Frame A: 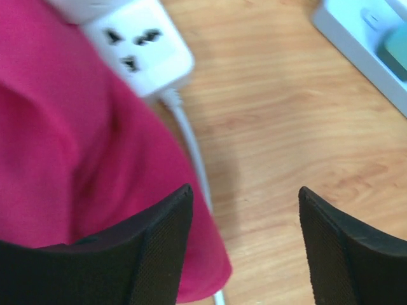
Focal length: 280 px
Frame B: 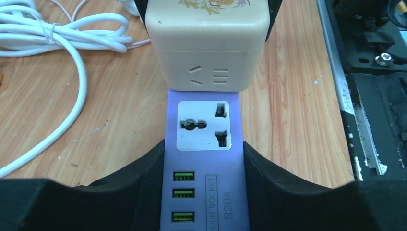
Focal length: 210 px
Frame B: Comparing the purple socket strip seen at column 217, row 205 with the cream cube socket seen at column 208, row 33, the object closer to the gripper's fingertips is the purple socket strip.
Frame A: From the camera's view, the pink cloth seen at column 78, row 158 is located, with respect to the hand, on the left.
